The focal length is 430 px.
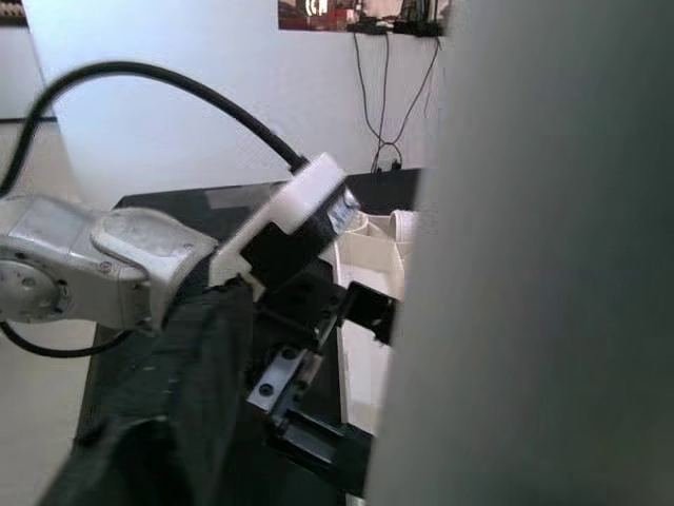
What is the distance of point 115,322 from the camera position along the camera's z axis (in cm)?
21.6

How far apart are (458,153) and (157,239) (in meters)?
0.181

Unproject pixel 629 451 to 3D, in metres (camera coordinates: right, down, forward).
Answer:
(0.031, 0.022, 0.046)

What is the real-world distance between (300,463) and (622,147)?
0.503 feet

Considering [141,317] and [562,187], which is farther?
[141,317]

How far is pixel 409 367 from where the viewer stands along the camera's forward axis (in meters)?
0.054

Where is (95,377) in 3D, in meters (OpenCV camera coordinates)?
(-0.192, 0.100, 0.335)

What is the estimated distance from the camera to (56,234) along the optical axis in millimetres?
205

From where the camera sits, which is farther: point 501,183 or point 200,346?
point 200,346

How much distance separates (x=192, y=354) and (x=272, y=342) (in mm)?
114

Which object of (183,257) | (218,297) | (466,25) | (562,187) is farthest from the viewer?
(183,257)

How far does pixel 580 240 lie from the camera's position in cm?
4.2

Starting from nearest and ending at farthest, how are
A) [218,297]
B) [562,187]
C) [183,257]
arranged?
[562,187], [218,297], [183,257]

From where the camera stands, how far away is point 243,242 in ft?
0.540

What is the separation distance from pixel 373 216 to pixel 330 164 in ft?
1.217

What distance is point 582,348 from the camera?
1.75 inches

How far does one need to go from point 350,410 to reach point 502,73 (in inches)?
10.42

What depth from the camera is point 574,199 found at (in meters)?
0.041

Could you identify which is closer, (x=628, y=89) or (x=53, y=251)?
(x=628, y=89)

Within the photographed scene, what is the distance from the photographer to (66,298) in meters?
0.213

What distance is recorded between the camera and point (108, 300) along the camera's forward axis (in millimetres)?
208

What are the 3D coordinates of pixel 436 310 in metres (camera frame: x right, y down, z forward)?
(0.012, 0.007, 0.051)
